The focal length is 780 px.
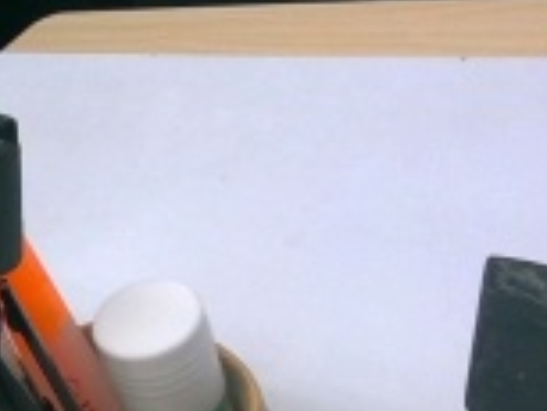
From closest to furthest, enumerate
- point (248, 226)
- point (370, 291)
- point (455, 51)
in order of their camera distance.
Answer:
point (370, 291) → point (248, 226) → point (455, 51)

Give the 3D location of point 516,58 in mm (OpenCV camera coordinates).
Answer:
(112, -69, 403)

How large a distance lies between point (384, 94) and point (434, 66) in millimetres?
30

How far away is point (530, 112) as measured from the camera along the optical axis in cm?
36.8

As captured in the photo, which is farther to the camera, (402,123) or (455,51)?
(455,51)

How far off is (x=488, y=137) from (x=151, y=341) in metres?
0.239

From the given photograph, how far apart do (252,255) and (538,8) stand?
0.243 m

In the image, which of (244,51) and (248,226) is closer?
(248,226)

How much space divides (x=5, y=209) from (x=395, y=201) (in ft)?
0.788

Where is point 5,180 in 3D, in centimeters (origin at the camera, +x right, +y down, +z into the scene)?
(-4.3, -0.4, 12.1)

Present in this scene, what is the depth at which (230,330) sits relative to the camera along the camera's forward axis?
0.306 m

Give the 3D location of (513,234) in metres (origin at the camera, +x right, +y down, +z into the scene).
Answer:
(0.087, 0.011, 0.314)

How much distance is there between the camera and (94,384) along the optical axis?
20.0cm

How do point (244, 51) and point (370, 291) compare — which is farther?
point (244, 51)

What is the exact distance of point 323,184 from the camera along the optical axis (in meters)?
0.365

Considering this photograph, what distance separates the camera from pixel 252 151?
0.399 meters

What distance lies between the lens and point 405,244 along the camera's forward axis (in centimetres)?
32.2

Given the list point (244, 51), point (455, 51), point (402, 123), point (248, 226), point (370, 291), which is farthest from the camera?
point (244, 51)

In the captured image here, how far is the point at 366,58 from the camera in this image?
440 mm

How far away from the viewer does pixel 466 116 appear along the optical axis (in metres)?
0.378

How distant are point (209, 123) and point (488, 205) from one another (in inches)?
6.38

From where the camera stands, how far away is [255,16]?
22.12 inches
